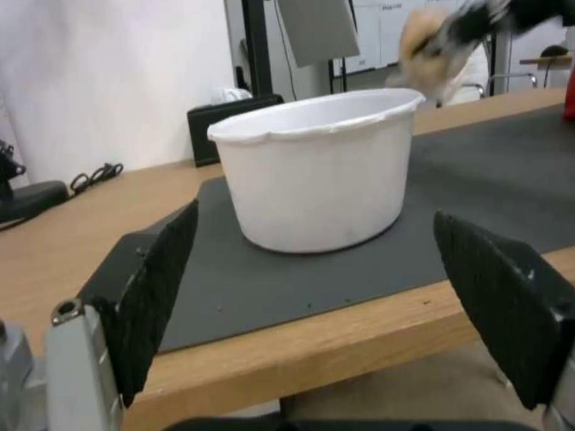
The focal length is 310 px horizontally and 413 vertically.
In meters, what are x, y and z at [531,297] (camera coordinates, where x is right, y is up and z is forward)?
(0.062, -0.016, 0.076)

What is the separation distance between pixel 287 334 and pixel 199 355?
0.212 ft

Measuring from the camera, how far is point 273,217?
0.921 ft

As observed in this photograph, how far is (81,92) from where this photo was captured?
29.35 inches

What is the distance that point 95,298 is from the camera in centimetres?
7.7

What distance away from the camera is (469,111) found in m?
0.738

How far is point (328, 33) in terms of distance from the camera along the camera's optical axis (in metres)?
1.815

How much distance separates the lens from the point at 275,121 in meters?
0.435

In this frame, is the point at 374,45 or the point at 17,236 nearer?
the point at 17,236

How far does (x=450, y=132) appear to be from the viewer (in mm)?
598

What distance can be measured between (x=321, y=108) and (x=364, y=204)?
0.198 metres

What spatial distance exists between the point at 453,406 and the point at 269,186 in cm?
111.0

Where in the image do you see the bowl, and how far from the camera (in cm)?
[323, 167], 25.0 cm

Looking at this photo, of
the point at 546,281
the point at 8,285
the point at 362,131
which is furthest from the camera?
the point at 8,285

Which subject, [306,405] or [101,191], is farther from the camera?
[306,405]

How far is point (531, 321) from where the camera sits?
3.03 inches

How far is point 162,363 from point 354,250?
0.178 m

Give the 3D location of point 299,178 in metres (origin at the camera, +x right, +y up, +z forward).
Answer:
(0.010, 0.023, 0.255)
